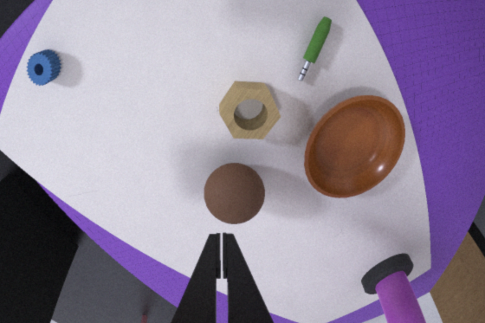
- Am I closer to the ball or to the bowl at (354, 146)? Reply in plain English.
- Of the ball and the bowl, the one with less distance to the fingertips is the ball.
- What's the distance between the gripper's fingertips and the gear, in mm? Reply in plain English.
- Measured at the fingertips, my distance to the gear is 150 millimeters.
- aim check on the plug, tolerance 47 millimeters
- No.
